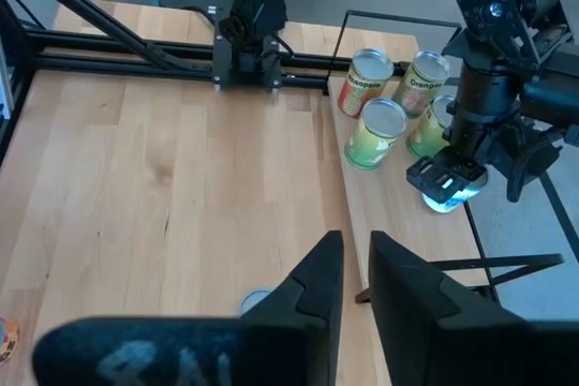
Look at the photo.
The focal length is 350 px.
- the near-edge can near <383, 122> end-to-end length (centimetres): 11.7
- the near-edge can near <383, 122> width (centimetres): 5.8
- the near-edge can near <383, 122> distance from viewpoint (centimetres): 49.8
